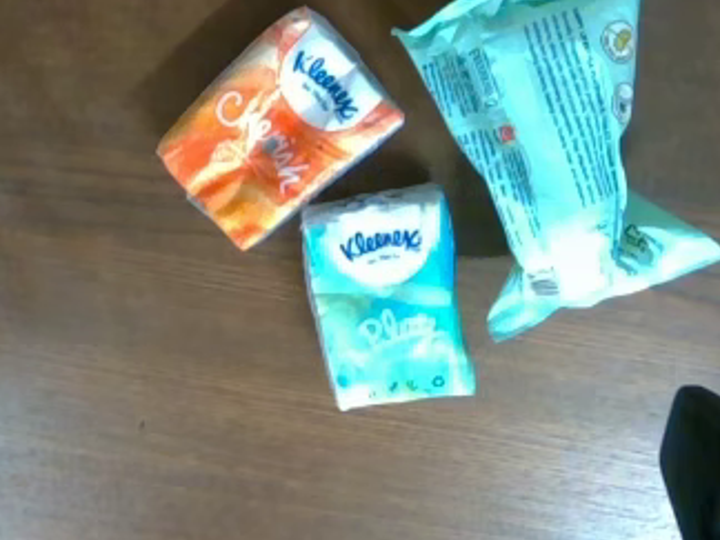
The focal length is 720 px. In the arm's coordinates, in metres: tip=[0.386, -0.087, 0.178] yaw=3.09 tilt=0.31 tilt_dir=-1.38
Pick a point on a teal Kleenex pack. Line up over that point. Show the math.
Teal Kleenex pack: pixel (378, 238)
Spot straight below the gripper: (346, 201)
Gap right in the picture ≈ 0.012 m
Gap up in the picture ≈ -0.011 m
Picture right, in the arm's axes = (cos(yaw), sin(yaw)) = (cos(3.09), sin(3.09)) = (-0.999, 0.052)
Picture up, in the arm's axes = (-sin(yaw), cos(yaw)) = (-0.052, -0.999)
Move = gap right * picture right + gap up * picture up = 0.012 * (-0.999, 0.052) + (-0.011) * (-0.052, -0.999) = (-0.011, 0.012) m
Target = tip + move = (0.386, -0.087) + (-0.011, 0.012) = (0.375, -0.075) m
Distance to move = sqrt((-0.011)^2 + 0.012^2) = 0.016 m
Lined up before moving (within 0.02 m)? 0.016 < 0.02, so yes
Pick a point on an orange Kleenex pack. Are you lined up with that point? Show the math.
Orange Kleenex pack: pixel (294, 112)
Spot straight below the gripper: (346, 201)
Gap right in the picture ≈ -0.019 m
Gap up in the picture ≈ 0.031 m
Picture right, in the arm's axes = (cos(yaw), sin(yaw)) = (cos(3.09), sin(3.09)) = (-0.999, 0.052)
Picture up, in the arm's axes = (-sin(yaw), cos(yaw)) = (-0.052, -0.999)
Move = gap right * picture right + gap up * picture up = -0.019 * (-0.999, 0.052) + 0.031 * (-0.052, -0.999) = (0.017, -0.032) m
Target = tip + move = (0.386, -0.087) + (0.017, -0.032) = (0.403, -0.119) m
Distance to move = sqrt(0.017^2 + (-0.032)^2) = 0.036 m
Lined up (within 0.02 m)? 0.036 >= 0.02, so no
